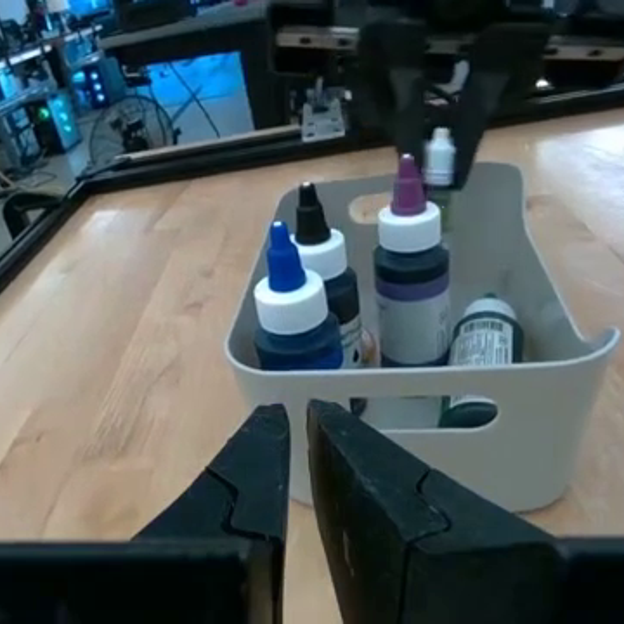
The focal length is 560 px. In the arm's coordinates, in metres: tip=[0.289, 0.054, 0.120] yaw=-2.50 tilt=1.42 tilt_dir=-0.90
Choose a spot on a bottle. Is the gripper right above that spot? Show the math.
Bottle: pixel (439, 155)
Spot straight below the gripper: below the picture
Gap right in the picture ≈ 0.082 m
Gap up in the picture ≈ 0.176 m
Picture right, in the arm's axes = (cos(yaw), sin(yaw)) = (cos(-2.50), sin(-2.50)) = (-0.801, -0.598)
Picture up, in the arm's axes = (-sin(yaw), cos(yaw)) = (0.598, -0.801)
Move = gap right · picture right + gap up · picture up = 0.082 · (-0.801, -0.598) + 0.176 · (0.598, -0.801) = (0.040, -0.190) m
New position = tip + move = (0.289, 0.054) + (0.040, -0.190) = (0.329, -0.136) m
Distance to move = √(0.040² + (-0.190)²) = 0.194 m
Lined up (within 0.02 m)? 0.194 ≥ 0.02, so no
